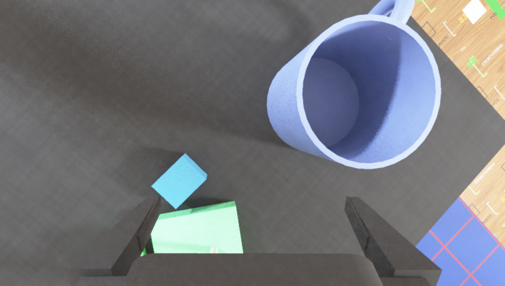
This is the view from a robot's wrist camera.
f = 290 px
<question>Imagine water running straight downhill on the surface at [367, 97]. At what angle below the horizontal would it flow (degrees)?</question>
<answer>90</answer>
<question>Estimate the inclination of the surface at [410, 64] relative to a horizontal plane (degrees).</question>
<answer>90</answer>
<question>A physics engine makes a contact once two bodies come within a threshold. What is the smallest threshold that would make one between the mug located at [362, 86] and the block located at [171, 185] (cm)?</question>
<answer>6.4</answer>
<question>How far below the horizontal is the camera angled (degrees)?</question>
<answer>82</answer>
